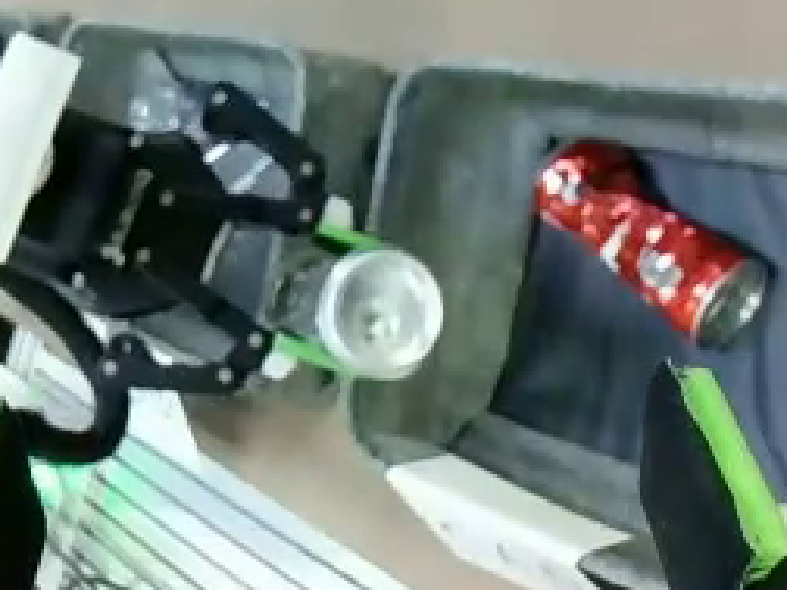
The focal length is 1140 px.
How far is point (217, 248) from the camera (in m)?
0.47
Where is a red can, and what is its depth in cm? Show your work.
Location: (651, 248)
Edges: (619, 278), (674, 210)
Apparent span = √((674 − 619)² + (278 − 210)²) = 87 px
True span ≈ 4.4 cm
Depth = focal length × true span ÷ apparent span = 1140 × 4.4 ÷ 87 = 57.7 cm
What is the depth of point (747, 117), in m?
0.50
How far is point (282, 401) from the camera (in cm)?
76.0
